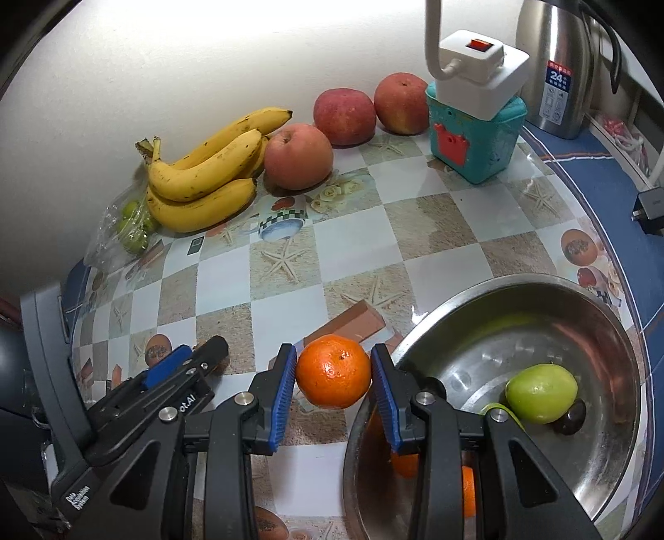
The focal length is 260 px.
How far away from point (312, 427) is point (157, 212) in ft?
1.010

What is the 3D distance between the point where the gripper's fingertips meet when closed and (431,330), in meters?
0.059

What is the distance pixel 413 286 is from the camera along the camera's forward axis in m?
0.183

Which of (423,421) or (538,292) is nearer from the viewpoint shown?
(423,421)

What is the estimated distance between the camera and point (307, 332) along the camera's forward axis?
0.631ft

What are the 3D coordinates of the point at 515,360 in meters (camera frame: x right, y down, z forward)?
(0.131, 0.053, 0.141)

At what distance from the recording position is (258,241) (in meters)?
0.241

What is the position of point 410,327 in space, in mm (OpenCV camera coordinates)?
(57, 29, 172)

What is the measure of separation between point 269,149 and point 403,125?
0.501 ft

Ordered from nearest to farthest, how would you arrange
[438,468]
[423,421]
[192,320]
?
[438,468] < [423,421] < [192,320]

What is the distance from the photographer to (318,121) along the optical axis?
248 mm

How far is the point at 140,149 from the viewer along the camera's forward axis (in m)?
0.229

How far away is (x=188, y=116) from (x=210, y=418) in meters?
0.385

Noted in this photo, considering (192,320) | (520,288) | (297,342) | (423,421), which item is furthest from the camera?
(192,320)

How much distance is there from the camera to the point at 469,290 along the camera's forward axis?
5.52 inches

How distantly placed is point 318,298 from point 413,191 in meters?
0.133

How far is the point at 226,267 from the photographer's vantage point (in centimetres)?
23.9

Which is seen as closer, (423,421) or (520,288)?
(423,421)

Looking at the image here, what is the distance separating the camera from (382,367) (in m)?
0.100

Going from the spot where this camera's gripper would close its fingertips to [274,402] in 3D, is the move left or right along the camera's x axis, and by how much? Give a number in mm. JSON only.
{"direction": "left", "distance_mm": 20}

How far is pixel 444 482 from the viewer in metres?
0.043

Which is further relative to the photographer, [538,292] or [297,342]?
[297,342]

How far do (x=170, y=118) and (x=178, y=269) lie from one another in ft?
0.766

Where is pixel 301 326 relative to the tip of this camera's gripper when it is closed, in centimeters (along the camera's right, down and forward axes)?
(-2.3, -0.5, 6.6)

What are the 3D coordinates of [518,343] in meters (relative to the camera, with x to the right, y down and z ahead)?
(0.136, 0.041, 0.143)

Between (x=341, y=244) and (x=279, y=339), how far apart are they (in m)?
0.094

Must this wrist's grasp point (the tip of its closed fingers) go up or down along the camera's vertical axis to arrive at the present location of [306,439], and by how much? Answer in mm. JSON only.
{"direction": "down", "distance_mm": 74}
